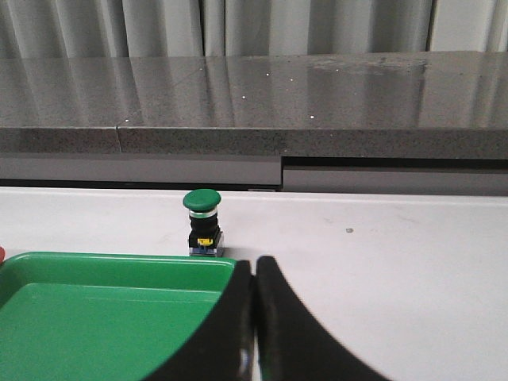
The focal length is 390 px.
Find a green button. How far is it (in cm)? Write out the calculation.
Location: (200, 200)
Opposite edges: (183, 200), (220, 200)
Apparent size = 220 − 183 = 37 px
Actual size ≈ 3.6 cm
Depth = focal length × actual size ÷ apparent size = 390 × 3.6 ÷ 37 = 37.9 cm
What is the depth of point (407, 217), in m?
0.488
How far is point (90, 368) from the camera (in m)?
0.304
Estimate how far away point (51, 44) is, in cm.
106.2
